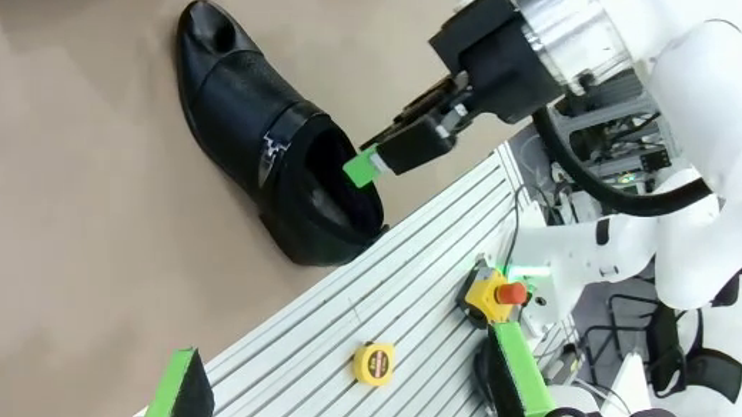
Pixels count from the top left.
1. Estimate the distance from the camera to the black shoe.
A: 0.420 m
B: 0.764 m
A: 0.420 m
2. is the black shoe over 0.2 m wide
A: Yes
B: No
B: No
3. Before I go further, how long is the black shoe?
A: 0.802 m
B: 0.460 m
C: 0.264 m
D: 1.398 m
C: 0.264 m
